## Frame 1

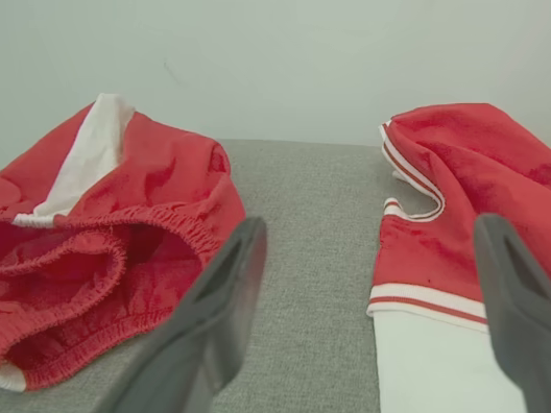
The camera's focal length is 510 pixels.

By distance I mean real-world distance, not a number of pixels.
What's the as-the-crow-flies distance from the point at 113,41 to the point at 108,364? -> 51.1 centimetres.
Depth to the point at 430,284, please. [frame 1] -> 26.8 centimetres.
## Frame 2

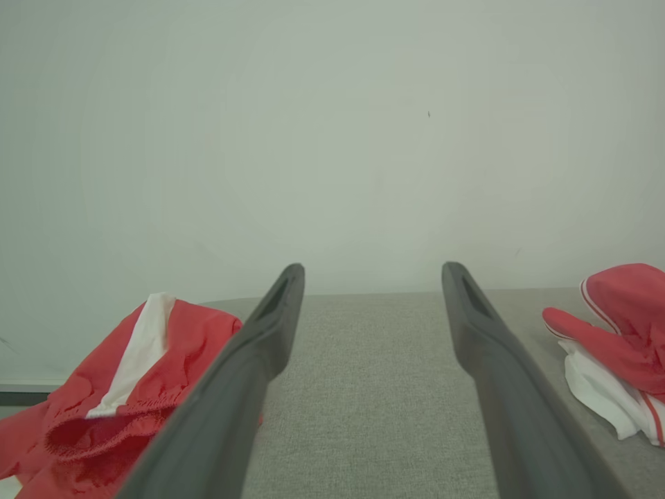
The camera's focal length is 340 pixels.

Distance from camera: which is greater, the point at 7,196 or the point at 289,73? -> The point at 7,196.
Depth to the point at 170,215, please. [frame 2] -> 63.3 centimetres.
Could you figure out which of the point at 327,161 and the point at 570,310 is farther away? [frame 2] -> The point at 327,161.
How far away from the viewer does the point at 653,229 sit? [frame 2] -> 58.0 centimetres.
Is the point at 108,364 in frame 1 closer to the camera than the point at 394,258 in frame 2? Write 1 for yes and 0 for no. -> 1
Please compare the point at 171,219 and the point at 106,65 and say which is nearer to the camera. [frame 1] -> The point at 171,219.
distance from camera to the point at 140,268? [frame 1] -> 30.9 centimetres.
